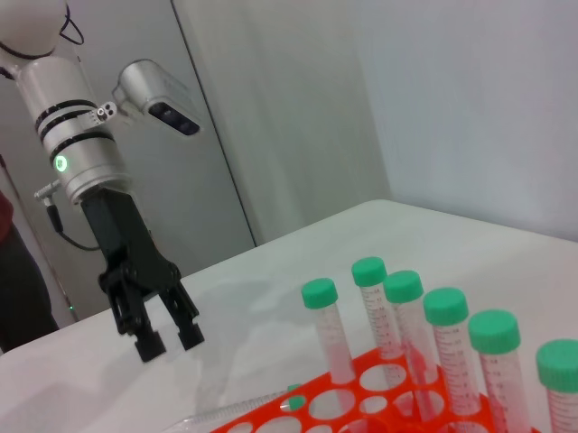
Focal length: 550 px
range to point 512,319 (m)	0.220
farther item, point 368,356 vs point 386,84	point 386,84
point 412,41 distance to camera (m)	0.688
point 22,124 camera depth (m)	1.829
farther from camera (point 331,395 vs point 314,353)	point 314,353
